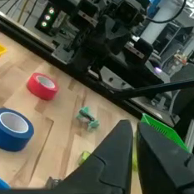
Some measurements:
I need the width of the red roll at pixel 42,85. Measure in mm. ~71 millimeters.
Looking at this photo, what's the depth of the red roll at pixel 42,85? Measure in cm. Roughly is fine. ~60 centimeters.
